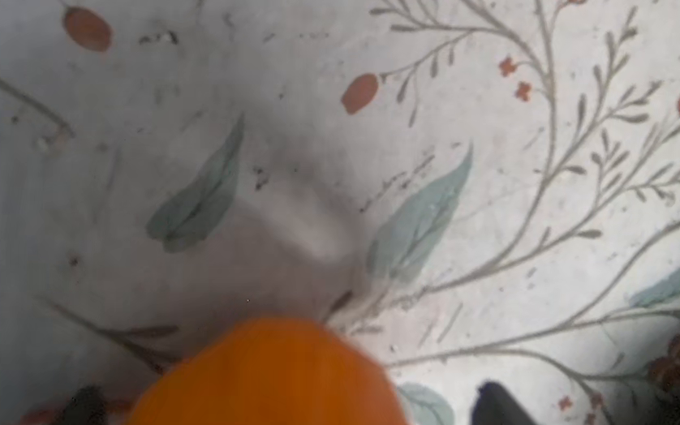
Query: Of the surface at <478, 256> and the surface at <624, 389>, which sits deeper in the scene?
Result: The surface at <624, 389>
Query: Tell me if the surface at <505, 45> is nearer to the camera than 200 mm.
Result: Yes
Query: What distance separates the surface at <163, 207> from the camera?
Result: ~97 mm
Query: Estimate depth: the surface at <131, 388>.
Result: ~107 mm
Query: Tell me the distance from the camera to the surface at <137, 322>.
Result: ~103 mm
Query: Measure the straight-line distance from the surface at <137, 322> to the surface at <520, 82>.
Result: ~87 mm
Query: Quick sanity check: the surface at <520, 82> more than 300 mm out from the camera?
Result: No
